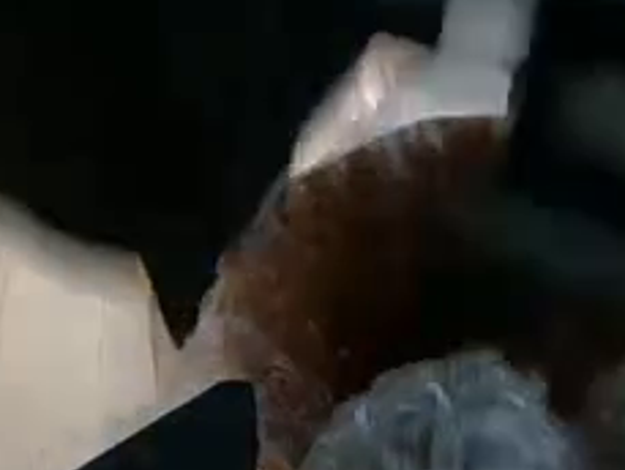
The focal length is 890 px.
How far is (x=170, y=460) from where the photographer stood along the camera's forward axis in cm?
8.2

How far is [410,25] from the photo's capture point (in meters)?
0.081

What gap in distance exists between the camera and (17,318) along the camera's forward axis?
0.840 feet

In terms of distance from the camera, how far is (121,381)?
0.779ft

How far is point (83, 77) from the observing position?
7.7 centimetres

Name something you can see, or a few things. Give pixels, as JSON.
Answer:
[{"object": "brown mug", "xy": [405, 277]}]
